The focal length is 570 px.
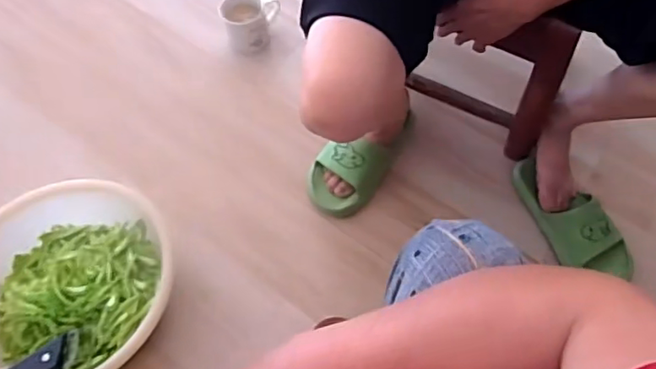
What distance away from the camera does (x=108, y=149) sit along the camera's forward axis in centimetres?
100.7

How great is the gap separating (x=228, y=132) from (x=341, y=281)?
31.9 centimetres

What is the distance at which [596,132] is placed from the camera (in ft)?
3.193

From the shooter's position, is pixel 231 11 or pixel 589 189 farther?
pixel 231 11

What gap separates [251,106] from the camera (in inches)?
40.15

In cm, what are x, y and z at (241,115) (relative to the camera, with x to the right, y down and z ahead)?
(-14.7, -12.4, 101.0)

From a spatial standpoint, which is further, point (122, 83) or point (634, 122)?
point (122, 83)

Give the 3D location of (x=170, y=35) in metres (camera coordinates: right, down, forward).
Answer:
(-0.299, -0.290, 1.112)

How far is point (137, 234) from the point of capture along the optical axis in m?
0.899

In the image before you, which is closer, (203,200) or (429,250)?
(429,250)

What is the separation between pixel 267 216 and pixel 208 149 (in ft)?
0.521

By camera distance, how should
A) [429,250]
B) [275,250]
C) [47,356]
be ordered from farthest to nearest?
[275,250], [47,356], [429,250]

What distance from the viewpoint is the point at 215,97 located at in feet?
3.383

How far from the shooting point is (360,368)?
0.399m

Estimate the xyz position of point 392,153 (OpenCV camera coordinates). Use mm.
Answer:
(113, -55, 974)

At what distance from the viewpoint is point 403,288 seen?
18.52 inches

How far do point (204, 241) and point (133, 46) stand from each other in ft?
1.448

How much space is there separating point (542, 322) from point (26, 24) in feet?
3.775

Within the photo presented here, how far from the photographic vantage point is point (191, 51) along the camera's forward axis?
1088 millimetres

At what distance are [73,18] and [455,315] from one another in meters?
1.052

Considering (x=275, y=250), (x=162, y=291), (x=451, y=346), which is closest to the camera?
(x=451, y=346)

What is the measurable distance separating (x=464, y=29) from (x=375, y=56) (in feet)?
0.849

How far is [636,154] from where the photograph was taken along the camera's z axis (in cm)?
95.4
